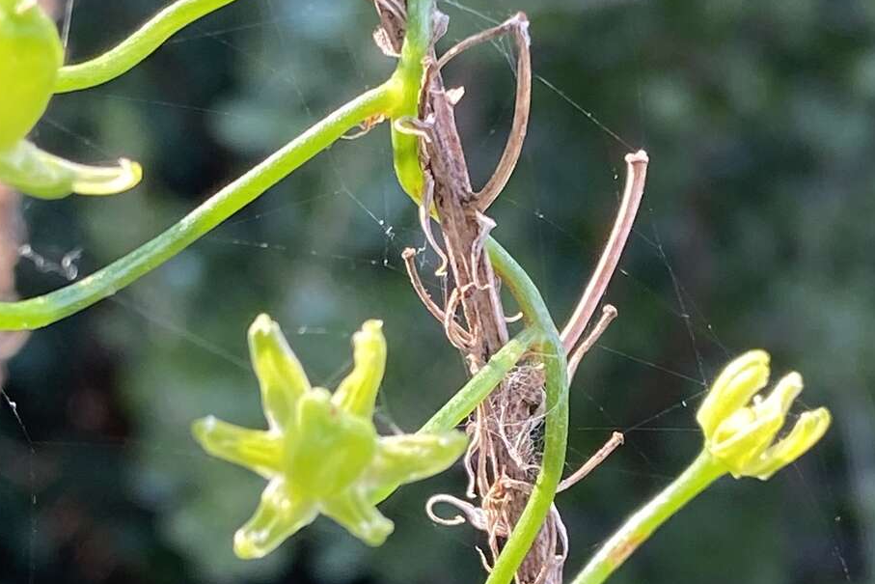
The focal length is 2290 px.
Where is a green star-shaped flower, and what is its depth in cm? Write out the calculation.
Position in the image: (322, 445)
Edge pixels: (193, 423), (449, 464)
Size in the image = sqrt((449 - 193)^2 + (464 - 423)^2) = 259 px
True size ≈ 1.9 cm
Distance from the camera = focal length * true size / size in the image = 2290 * 1.9 / 259 = 16.8 cm
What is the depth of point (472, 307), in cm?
18.6
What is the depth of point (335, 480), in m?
0.170
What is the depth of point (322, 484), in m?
0.170
